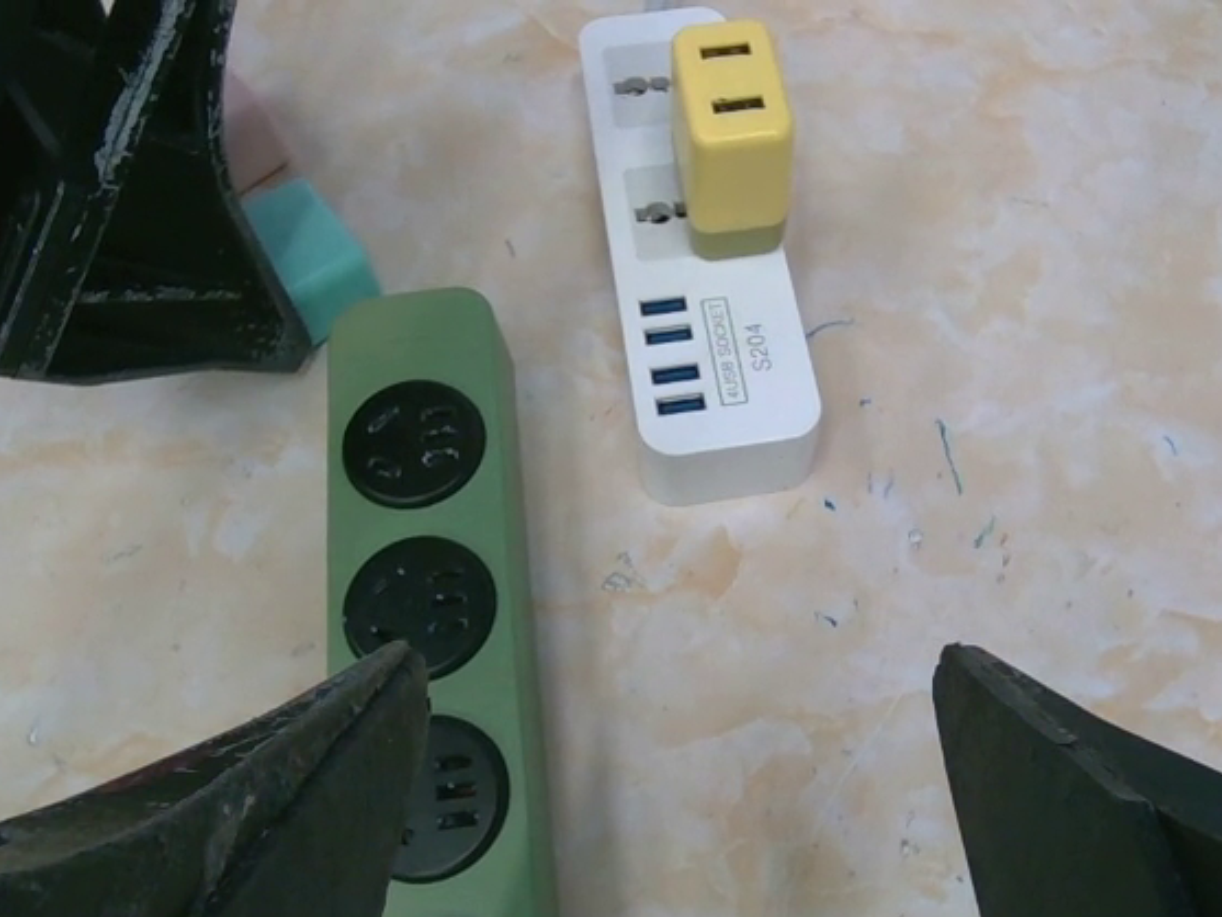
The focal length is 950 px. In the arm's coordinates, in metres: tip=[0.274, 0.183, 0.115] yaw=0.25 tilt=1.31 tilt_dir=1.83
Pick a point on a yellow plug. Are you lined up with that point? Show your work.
Yellow plug: at (729, 82)
Going straight down, the gripper lands at: (697, 785)
Gap right in the picture ≈ 0.007 m
Gap up in the picture ≈ 0.153 m
Picture right, in the arm's axes = (cos(yaw), sin(yaw)) = (cos(0.25), sin(0.25)) = (0.969, 0.247)
Picture up, in the arm's axes = (-sin(yaw), cos(yaw)) = (-0.247, 0.969)
Move = gap right × picture right + gap up × picture up = 0.007 × (0.969, 0.247) + 0.153 × (-0.247, 0.969) = (-0.031, 0.150) m
Goal = tip + move = (0.274, 0.183) + (-0.031, 0.150) = (0.243, 0.333) m
Length of the move = √((-0.031)² + 0.150²) = 0.153 m
Lined up (within 0.02 m)? 0.153 ≥ 0.02, so no
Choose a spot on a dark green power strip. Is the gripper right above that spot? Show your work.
Dark green power strip: at (424, 510)
Going straight down, the gripper lands at: (697, 785)
Gap right in the picture ≈ -0.069 m
Gap up in the picture ≈ 0.062 m
Picture right, in the arm's axes = (cos(yaw), sin(yaw)) = (cos(0.25), sin(0.25)) = (0.969, 0.247)
Picture up, in the arm's axes = (-sin(yaw), cos(yaw)) = (-0.247, 0.969)
Move = gap right × picture right + gap up × picture up = -0.069 × (0.969, 0.247) + 0.062 × (-0.247, 0.969) = (-0.082, 0.043) m
Goal = tip + move = (0.274, 0.183) + (-0.082, 0.043) = (0.192, 0.226) m
Length of the move = √((-0.082)² + 0.043²) = 0.093 m
Lined up (within 0.02 m)? 0.093 ≥ 0.02, so no
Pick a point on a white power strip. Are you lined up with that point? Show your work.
White power strip: at (722, 374)
Going straight down, the gripper lands at: (697, 785)
Gap right in the picture ≈ 0.006 m
Gap up in the picture ≈ 0.101 m
Picture right, in the arm's axes = (cos(yaw), sin(yaw)) = (cos(0.25), sin(0.25)) = (0.969, 0.247)
Picture up, in the arm's axes = (-sin(yaw), cos(yaw)) = (-0.247, 0.969)
Move = gap right × picture right + gap up × picture up = 0.006 × (0.969, 0.247) + 0.101 × (-0.247, 0.969) = (-0.019, 0.099) m
Goal = tip + move = (0.274, 0.183) + (-0.019, 0.099) = (0.255, 0.282) m
Length of the move = √((-0.019)² + 0.099²) = 0.101 m
Lined up (within 0.02 m)? 0.101 ≥ 0.02, so no
